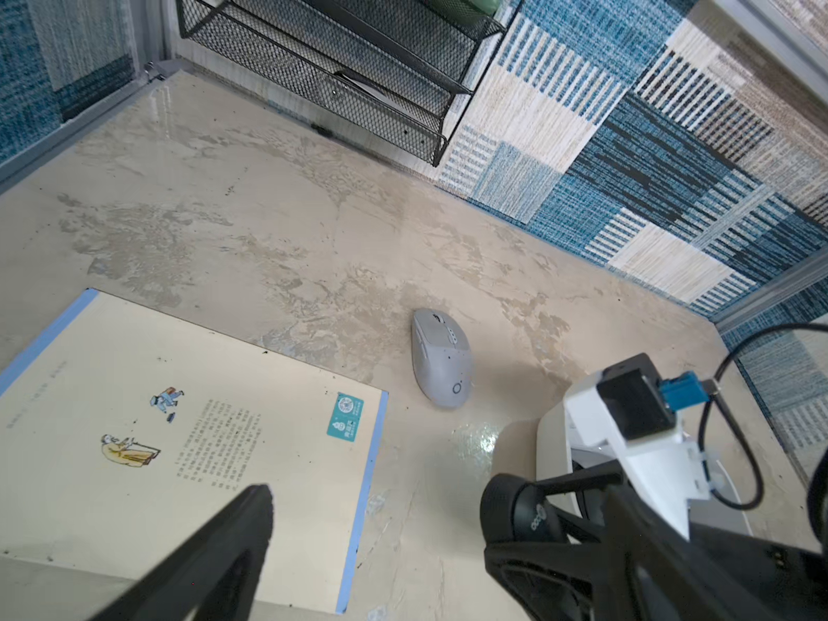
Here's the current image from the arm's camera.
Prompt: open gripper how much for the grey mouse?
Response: 62 mm

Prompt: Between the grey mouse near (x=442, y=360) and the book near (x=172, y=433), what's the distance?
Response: 220 mm

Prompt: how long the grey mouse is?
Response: 102 mm

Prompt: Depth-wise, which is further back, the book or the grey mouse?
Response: The grey mouse

